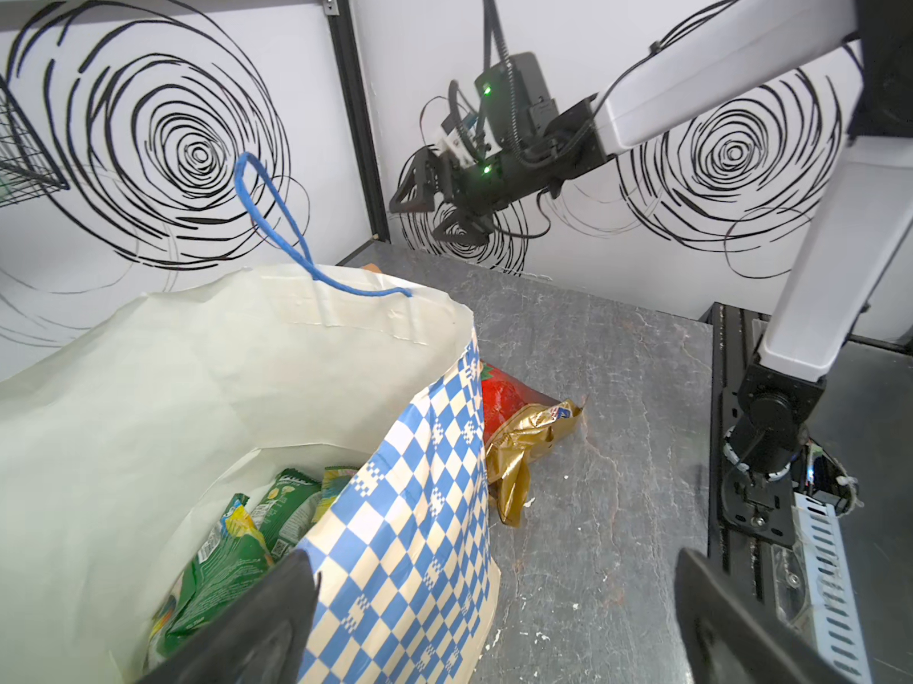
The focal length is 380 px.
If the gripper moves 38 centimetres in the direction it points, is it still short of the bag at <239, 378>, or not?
Nope.

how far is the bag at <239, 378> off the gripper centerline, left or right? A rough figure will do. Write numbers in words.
Left: twenty-two centimetres.

